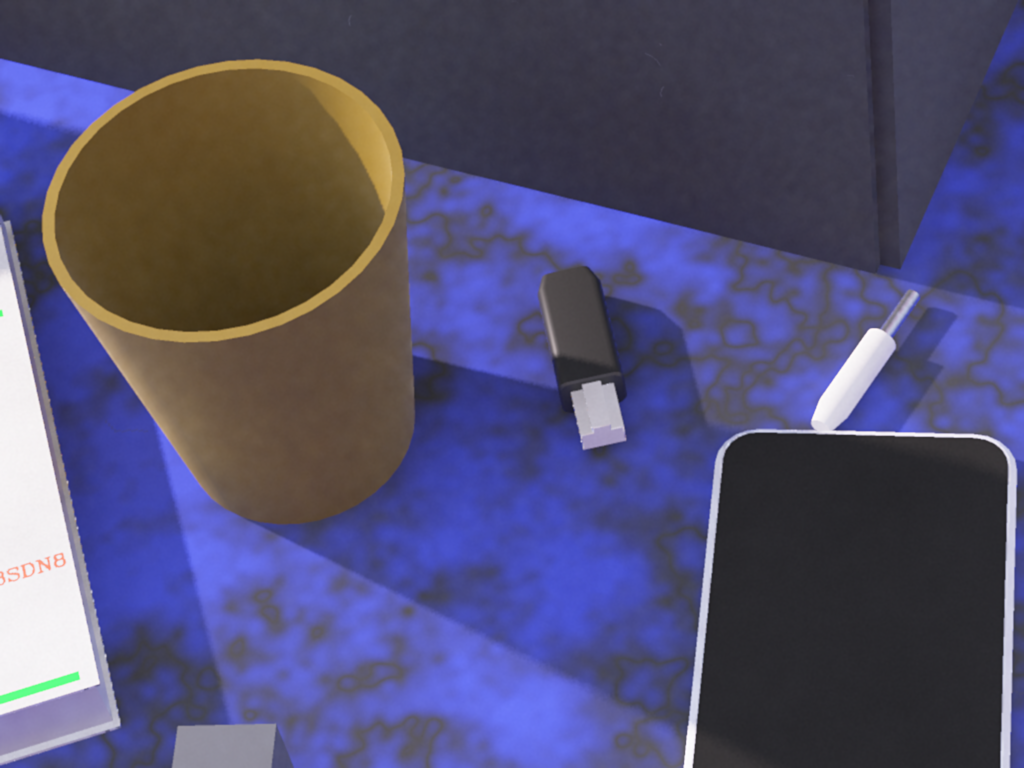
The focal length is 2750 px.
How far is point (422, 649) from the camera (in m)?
0.705
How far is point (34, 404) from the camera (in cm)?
74.1
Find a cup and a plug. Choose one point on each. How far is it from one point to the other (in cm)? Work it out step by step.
Cup: at (244, 245), depth ≈ 74.1 cm
Plug: at (861, 368), depth ≈ 72.9 cm
Difference across the image ≈ 16.8 cm
Depth difference = 74.1 − 72.9 = 1.2 cm
Straight-line distance = √(difference across the image² + depth difference²) = √(16.8² + 1.2²) = 16.8 cm
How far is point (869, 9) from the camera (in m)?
0.679
